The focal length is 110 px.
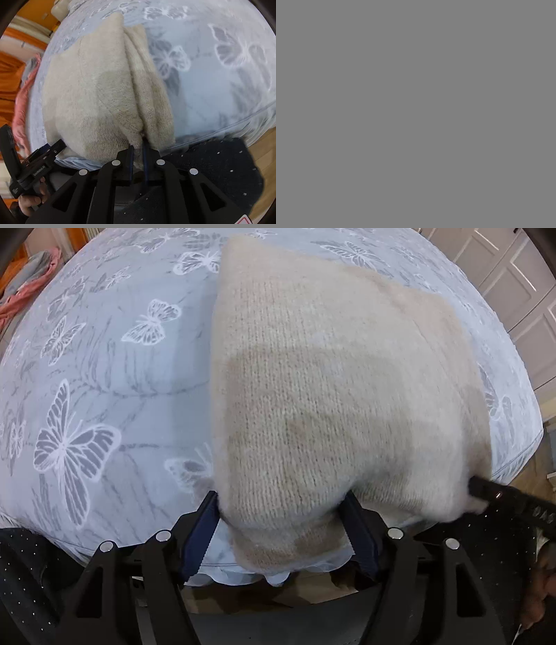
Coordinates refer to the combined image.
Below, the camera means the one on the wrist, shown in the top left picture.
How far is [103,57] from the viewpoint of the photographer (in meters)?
0.12

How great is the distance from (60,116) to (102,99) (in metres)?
0.09

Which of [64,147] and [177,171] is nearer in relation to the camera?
[177,171]

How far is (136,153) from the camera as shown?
0.348 ft

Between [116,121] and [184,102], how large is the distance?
9.1 centimetres

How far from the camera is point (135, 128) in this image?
106 mm

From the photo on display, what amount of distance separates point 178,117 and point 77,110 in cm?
13.7

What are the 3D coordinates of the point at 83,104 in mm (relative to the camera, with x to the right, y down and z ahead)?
(-72, -14, 128)

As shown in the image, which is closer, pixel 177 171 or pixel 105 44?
pixel 177 171

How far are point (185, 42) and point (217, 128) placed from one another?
146mm

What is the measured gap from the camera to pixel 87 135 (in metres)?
0.12

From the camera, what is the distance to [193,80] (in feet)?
0.42

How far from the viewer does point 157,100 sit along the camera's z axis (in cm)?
11.3

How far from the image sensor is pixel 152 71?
0.12 meters

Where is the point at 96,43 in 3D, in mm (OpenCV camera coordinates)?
(-70, -121, 137)

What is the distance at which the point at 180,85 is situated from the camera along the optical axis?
0.14 meters
